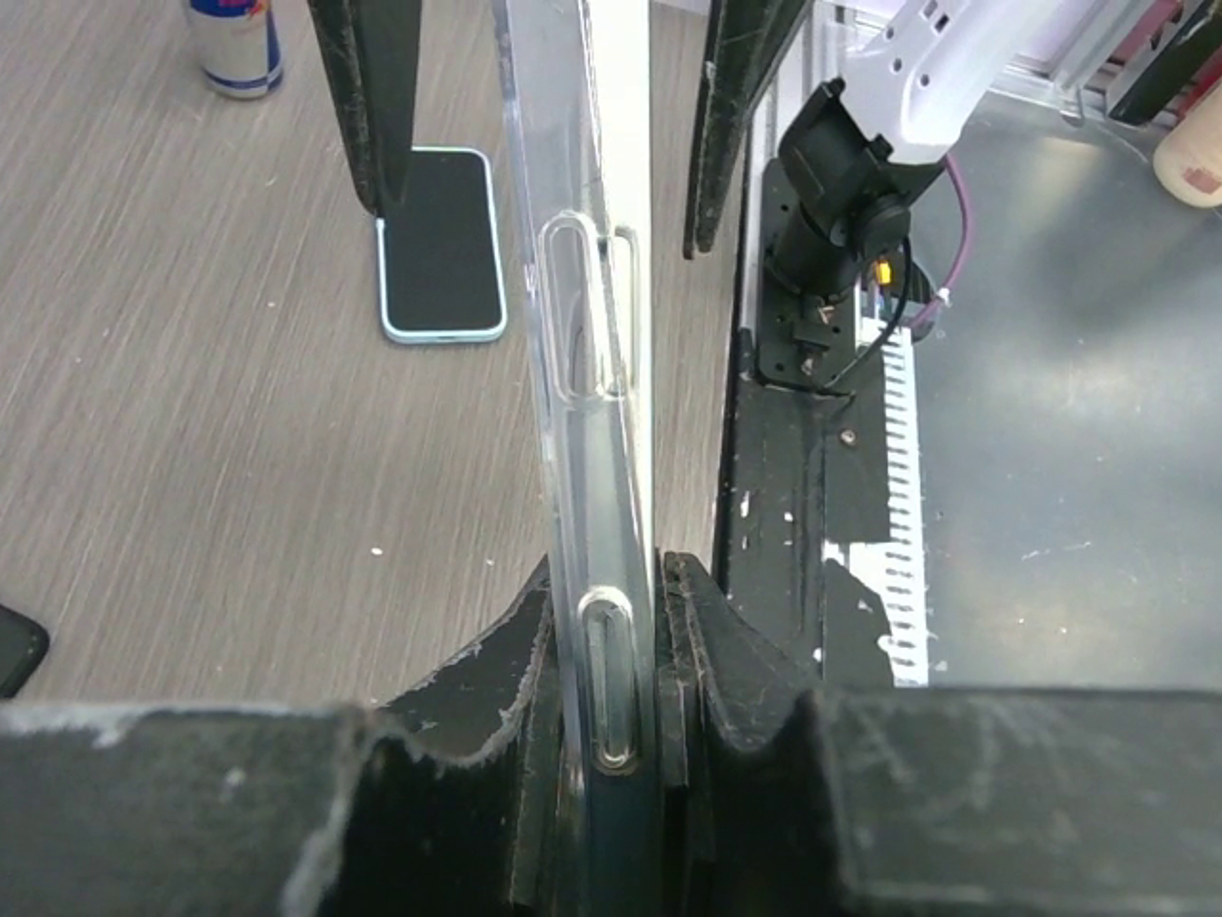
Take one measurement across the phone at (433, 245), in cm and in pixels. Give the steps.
Real span ~ 7.5 cm
Opposite edges: (379, 248), (497, 242)
Apparent span = sqrt((497 - 379)**2 + (248 - 242)**2) = 118 px
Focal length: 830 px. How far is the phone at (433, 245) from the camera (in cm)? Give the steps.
Distance from the camera = focal length * real span / apparent span = 830 * 7.5 / 118 = 52.8 cm
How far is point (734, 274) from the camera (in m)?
0.591
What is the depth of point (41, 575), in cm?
41.6
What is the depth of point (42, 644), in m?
0.400
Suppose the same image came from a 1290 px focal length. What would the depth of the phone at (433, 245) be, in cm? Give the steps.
Distance from the camera = focal length * real span / apparent span = 1290 * 7.5 / 118 = 82.0 cm
